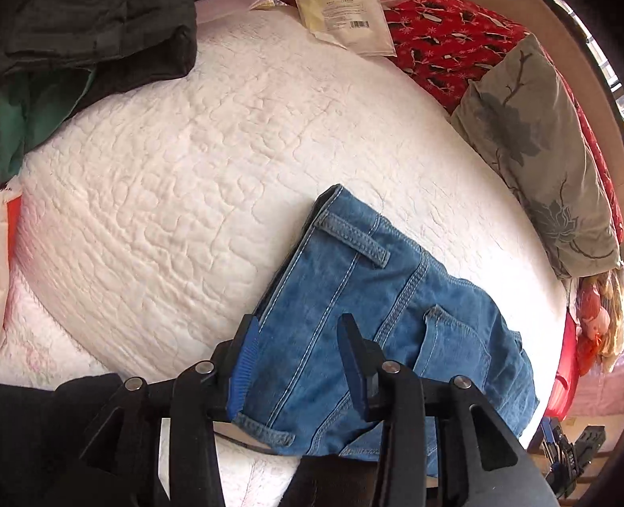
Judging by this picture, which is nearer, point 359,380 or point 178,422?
point 178,422

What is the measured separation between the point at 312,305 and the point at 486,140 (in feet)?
1.504

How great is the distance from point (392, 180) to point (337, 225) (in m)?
0.107

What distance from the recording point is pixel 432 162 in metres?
0.281

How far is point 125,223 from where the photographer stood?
0.485ft

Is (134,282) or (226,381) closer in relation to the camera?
(226,381)

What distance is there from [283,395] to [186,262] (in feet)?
0.361

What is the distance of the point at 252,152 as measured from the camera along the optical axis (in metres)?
0.192

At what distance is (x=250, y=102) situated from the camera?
0.677 ft

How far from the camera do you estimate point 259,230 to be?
0.178 metres

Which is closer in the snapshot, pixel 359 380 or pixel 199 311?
pixel 359 380

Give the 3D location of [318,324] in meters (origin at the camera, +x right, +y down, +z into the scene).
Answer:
(0.004, 0.044, 0.148)

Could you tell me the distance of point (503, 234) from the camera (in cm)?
31.5

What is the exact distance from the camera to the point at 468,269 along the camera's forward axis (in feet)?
0.839

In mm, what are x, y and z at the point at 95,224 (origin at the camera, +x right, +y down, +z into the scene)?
(-173, -25, 140)

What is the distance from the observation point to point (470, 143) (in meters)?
0.363

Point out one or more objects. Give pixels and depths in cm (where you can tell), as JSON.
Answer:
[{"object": "grey floral pillow", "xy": [541, 154]}, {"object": "white quilted bed", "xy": [189, 193], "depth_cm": 16.7}, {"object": "plastic packet", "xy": [349, 19]}]

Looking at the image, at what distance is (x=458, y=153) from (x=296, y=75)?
0.273 meters
